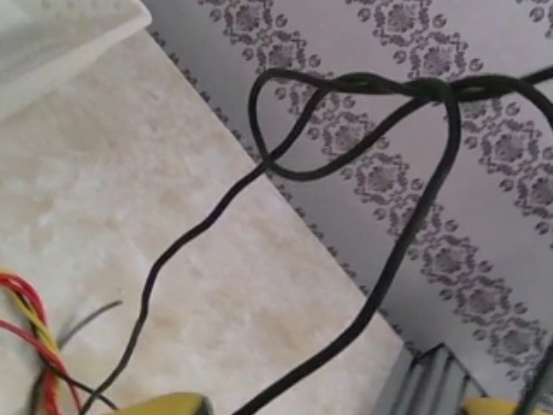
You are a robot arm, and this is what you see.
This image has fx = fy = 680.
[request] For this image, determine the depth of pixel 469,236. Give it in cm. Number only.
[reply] 73.7
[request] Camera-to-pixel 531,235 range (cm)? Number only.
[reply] 71.0
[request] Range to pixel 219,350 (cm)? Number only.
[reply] 50.6
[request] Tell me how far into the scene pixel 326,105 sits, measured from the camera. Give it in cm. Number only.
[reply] 76.1
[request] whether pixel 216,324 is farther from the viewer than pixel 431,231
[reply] No.
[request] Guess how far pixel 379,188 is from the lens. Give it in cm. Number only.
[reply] 76.2
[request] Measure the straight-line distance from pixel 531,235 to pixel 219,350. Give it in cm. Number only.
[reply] 38.3
